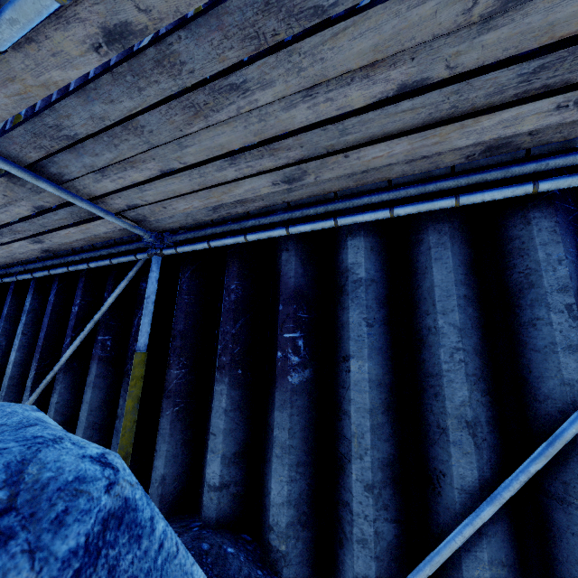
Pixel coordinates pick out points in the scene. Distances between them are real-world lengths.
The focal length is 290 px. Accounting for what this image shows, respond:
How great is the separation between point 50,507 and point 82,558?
0.39 feet

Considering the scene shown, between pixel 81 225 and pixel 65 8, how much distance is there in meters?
1.81

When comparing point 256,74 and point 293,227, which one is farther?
point 293,227

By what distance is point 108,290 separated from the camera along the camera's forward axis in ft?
9.63

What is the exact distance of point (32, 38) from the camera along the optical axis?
103cm

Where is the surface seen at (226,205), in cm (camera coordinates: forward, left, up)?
(206, 45, 60)

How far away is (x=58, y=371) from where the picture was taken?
2939mm

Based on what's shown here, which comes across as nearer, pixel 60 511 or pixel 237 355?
pixel 60 511

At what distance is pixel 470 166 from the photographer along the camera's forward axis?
5.43ft

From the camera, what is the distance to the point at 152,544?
665 millimetres

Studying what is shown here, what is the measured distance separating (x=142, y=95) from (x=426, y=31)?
3.69ft

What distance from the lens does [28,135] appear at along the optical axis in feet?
4.86

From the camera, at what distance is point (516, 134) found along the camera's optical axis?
54.3 inches

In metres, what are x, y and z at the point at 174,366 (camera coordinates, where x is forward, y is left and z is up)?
(2.33, 0.92, -0.62)

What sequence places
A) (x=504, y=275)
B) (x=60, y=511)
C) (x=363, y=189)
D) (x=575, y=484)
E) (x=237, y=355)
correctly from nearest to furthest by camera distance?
(x=60, y=511) < (x=575, y=484) < (x=504, y=275) < (x=363, y=189) < (x=237, y=355)

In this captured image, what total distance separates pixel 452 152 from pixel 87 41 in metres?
1.65

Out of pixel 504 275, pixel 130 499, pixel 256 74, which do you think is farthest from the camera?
pixel 504 275

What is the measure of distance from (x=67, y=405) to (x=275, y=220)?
275 cm

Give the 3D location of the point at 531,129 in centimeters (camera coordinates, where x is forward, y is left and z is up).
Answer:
(131, -110, 72)

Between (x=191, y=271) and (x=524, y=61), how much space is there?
2.37 m

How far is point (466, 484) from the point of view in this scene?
140cm

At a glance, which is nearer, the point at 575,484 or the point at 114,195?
the point at 575,484

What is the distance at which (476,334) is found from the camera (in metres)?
1.60
